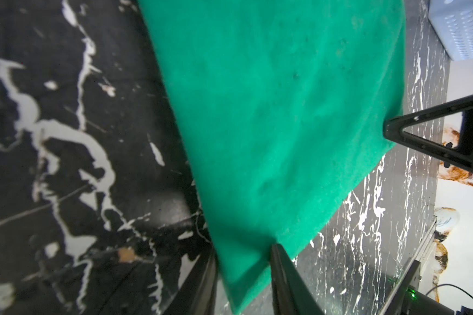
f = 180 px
to bring the pale blue perforated basket at (451, 13) to the green cloth at (282, 66), closer to camera or farther from camera? Return JSON. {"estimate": "closer"}
Without moving the pale blue perforated basket at (451, 13), would the gripper need to be moved left to get in line with it? Return JSON. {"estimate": false}
Imagine someone sliding the pale blue perforated basket at (451, 13) over to the green cloth at (282, 66). Right or left, in the image? Return JSON. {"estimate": "left"}
For the gripper to back away from the green cloth at (282, 66), is the correct image-space direction up or down? Return JSON. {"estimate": "down"}
In this photo, which way must the pale blue perforated basket at (451, 13) travel vertically to reach the green cloth at (282, 66): up or down? Return JSON. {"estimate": "down"}
